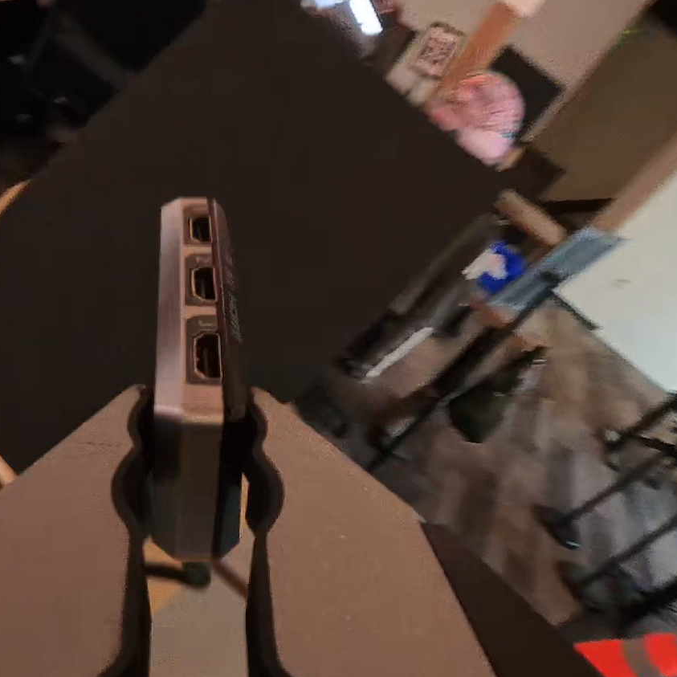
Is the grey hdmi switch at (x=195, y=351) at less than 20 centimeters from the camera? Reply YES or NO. YES
